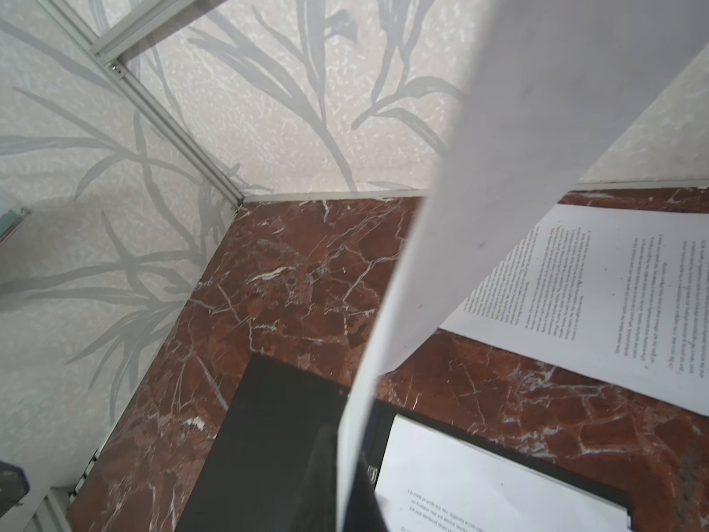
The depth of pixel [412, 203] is 55cm.
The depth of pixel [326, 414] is 42cm.
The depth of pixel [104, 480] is 51cm.
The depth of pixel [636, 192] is 41cm.
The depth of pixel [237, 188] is 83cm.
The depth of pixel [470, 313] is 41cm.
